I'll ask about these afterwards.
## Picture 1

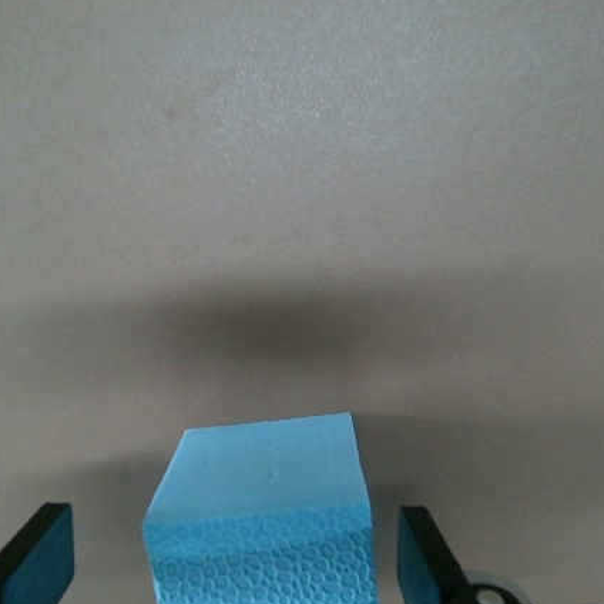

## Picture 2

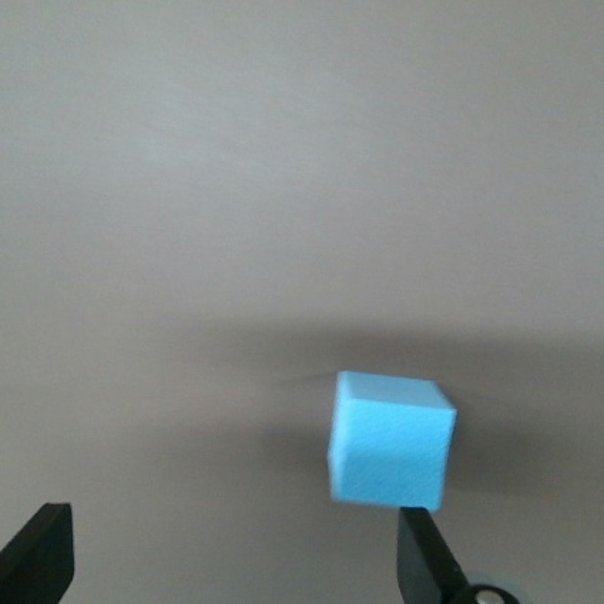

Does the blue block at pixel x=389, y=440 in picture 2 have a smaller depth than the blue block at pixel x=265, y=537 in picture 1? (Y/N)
N
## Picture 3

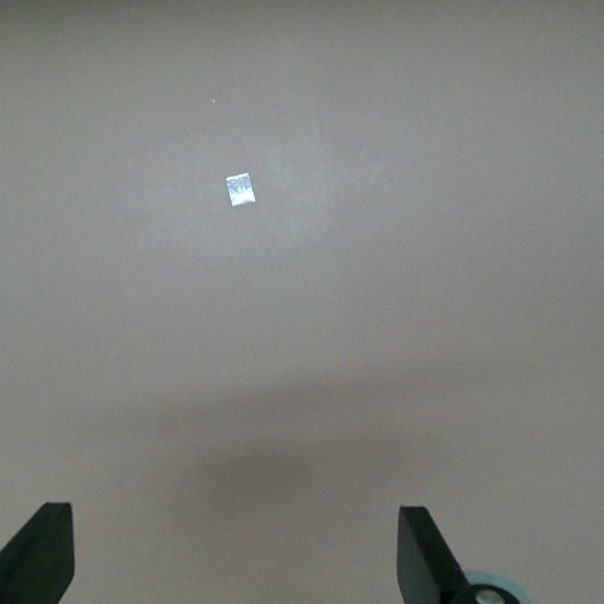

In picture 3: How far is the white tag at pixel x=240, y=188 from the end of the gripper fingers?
Roughly 17.5 inches
